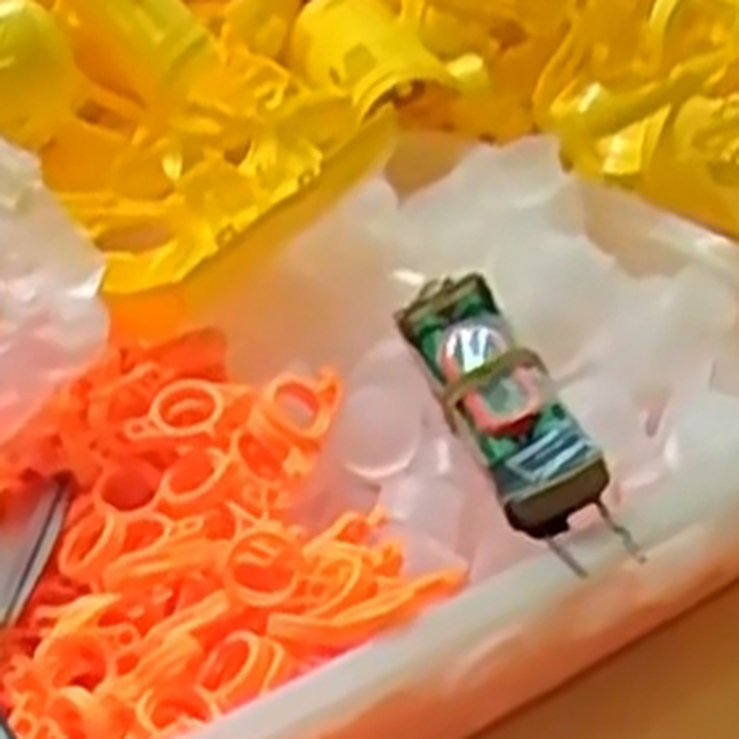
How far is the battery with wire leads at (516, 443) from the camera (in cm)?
49.1
